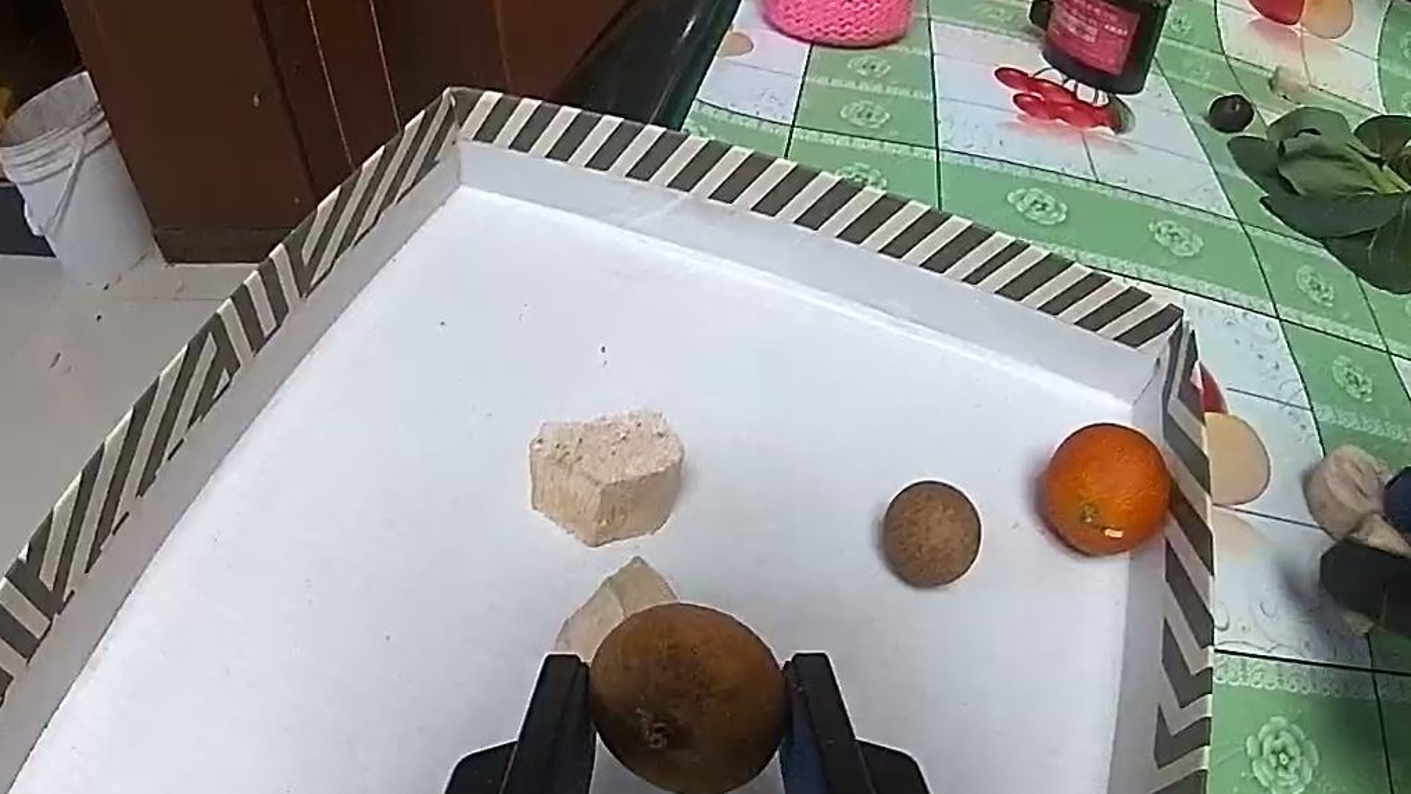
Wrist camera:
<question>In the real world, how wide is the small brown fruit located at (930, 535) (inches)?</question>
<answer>0.9 in</answer>
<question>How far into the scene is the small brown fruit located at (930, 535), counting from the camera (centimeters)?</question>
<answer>17.5 cm</answer>
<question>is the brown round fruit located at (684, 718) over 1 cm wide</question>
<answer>yep</answer>
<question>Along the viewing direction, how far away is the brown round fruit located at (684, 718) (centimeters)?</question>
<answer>10.4 cm</answer>
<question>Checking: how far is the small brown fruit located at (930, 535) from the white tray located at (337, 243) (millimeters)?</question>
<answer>161 mm</answer>
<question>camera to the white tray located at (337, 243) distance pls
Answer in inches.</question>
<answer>8.0 in</answer>
